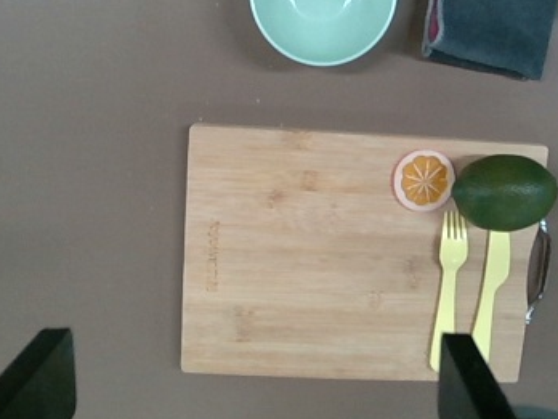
How far forward until the jaws are level with the yellow fork at pixel (454, 230), in centimeters?
40
What's the approach distance from the fingertips to the orange slice at pixel (422, 175), in centimeters?
40
How far left or right of the fingertips is the cutting board at pixel (311, 275), in centimeters?
2 to the right
I need to center on the orange slice at pixel (422, 175). Shift left or right?
right
